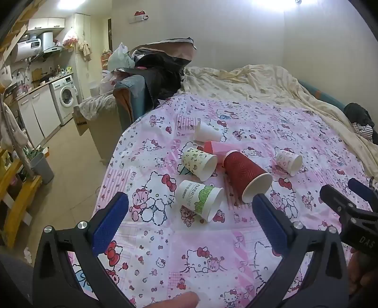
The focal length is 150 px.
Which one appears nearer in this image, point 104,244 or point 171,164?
point 104,244

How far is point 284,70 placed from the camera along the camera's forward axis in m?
1.144

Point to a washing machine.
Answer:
[64,97]

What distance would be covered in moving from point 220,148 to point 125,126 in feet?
1.198

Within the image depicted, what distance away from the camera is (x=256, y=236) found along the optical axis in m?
0.241

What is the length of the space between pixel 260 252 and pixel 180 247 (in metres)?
0.157

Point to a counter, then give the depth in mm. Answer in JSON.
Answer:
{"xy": [165, 261], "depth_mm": 195}

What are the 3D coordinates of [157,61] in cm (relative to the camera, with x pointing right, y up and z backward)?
(-24.8, 68.8, -95.0)

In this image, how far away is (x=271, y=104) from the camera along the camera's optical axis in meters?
0.872

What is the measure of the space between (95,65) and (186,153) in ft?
10.981

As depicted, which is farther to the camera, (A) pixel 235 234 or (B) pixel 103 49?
(B) pixel 103 49

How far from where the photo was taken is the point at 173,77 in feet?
3.472

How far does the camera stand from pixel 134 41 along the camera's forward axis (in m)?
1.157

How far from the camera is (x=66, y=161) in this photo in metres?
1.128

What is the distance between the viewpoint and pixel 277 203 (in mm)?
297

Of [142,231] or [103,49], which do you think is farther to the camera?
[103,49]

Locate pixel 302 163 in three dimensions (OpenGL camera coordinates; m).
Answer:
(0.389, -0.039, -0.395)

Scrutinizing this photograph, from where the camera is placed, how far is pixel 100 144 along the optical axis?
825mm

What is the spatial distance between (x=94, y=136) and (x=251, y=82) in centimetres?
138.3
